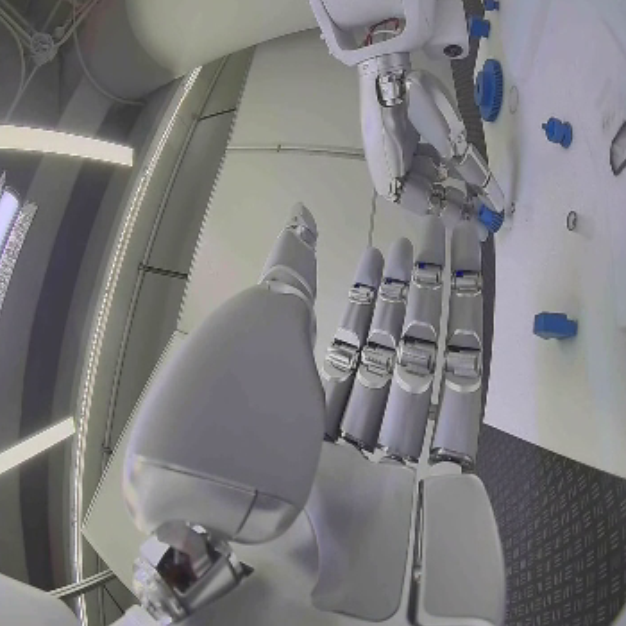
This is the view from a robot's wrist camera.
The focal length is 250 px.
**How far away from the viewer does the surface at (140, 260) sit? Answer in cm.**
176.5 cm

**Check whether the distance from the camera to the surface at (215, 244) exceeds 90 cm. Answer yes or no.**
Yes

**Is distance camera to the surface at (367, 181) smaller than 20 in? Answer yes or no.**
No

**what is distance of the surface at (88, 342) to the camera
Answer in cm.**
135.0 cm

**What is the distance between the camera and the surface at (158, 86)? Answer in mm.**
1496 mm

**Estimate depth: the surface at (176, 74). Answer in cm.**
141.7 cm

